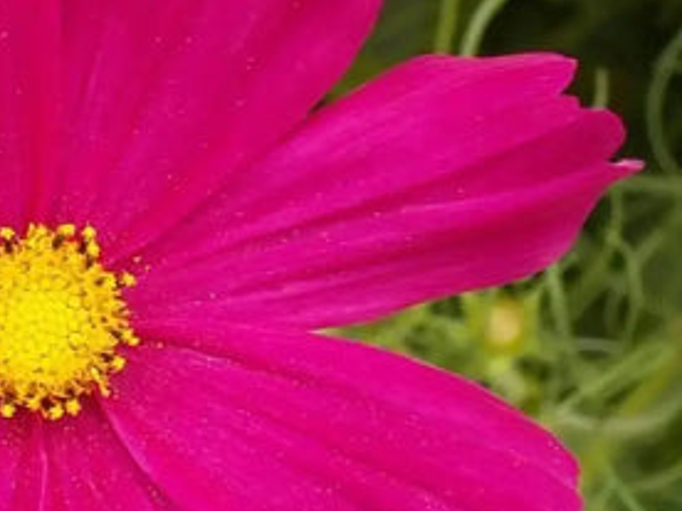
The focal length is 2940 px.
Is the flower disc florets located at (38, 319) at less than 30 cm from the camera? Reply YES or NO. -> YES
